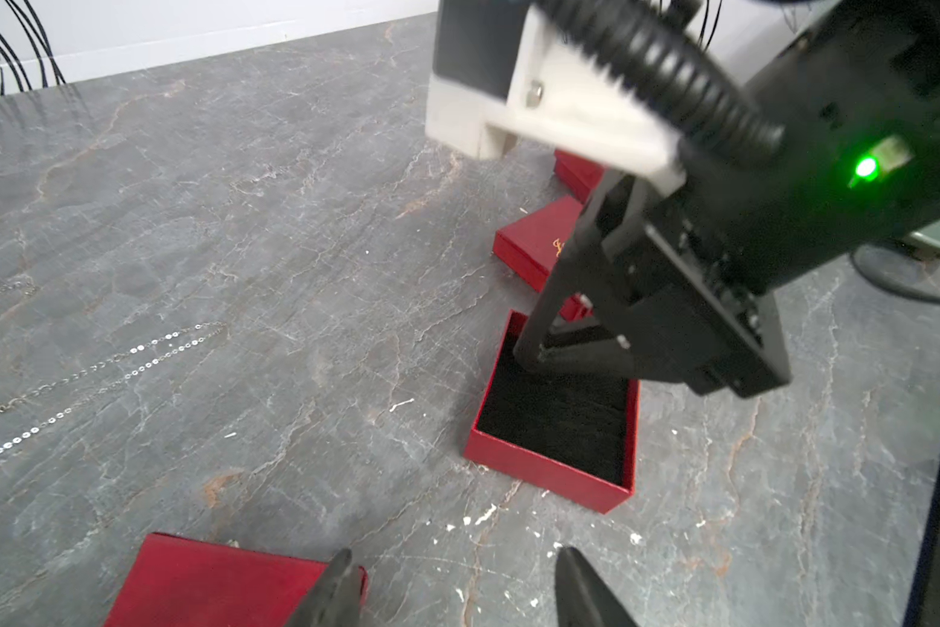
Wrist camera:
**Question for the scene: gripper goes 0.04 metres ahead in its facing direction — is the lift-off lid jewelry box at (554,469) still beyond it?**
Yes.

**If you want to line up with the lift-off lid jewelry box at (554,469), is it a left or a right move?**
Right.

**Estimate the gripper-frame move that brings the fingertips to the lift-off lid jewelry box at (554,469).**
Right 0.049 metres / down 0.061 metres / forward 0.090 metres.

